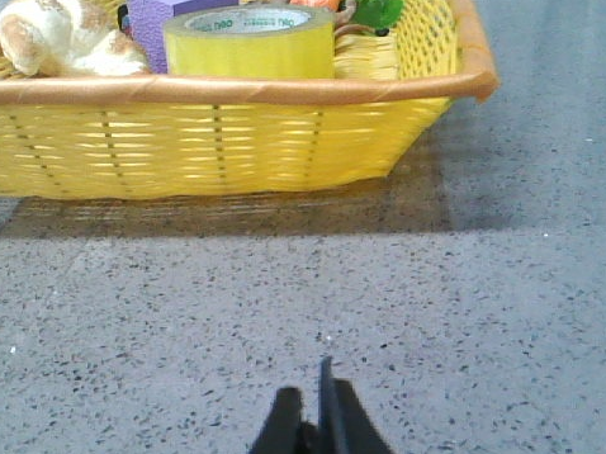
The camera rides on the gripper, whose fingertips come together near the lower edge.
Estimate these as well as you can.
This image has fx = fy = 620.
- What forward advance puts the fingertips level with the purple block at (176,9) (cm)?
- 36.2 cm
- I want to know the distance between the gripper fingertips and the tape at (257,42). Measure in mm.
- 293 mm
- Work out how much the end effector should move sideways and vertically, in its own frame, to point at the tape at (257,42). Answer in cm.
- left 3.2 cm, up 6.3 cm
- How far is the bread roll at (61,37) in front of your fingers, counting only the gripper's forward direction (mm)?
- 318 mm
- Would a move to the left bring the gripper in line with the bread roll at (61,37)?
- yes
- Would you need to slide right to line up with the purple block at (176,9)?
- no
